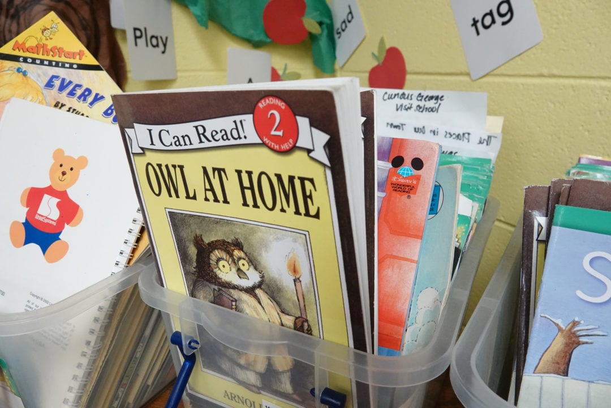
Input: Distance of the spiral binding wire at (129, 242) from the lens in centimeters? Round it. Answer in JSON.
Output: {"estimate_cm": 49}
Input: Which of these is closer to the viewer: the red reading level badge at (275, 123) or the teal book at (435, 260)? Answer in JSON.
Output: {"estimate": "red reading level badge"}
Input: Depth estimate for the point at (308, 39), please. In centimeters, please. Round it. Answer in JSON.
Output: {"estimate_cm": 73}
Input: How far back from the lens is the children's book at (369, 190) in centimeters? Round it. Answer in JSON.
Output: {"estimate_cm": 36}
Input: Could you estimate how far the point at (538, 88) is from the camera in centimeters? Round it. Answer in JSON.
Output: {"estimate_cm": 51}
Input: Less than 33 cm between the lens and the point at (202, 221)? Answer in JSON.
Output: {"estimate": false}
